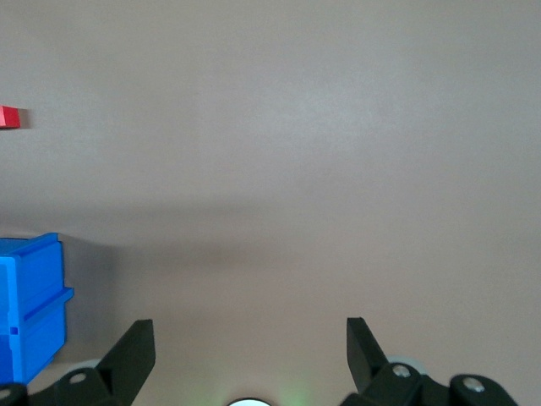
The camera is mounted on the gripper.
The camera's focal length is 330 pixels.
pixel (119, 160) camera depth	63.4 centimetres
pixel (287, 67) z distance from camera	60.6 centimetres
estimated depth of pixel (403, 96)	61.4 centimetres
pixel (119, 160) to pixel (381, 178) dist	51.2 centimetres
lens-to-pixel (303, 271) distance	67.0 centimetres
